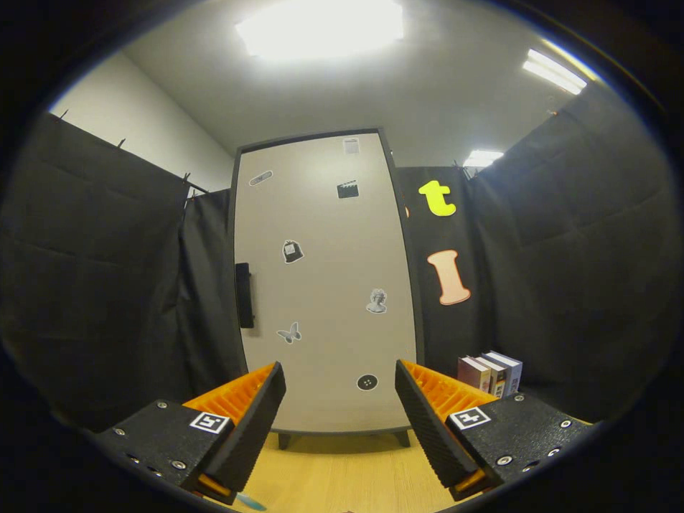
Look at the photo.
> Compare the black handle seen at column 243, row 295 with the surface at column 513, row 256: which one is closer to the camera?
The black handle seen at column 243, row 295.
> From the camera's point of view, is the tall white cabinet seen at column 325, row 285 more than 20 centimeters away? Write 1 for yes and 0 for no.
1
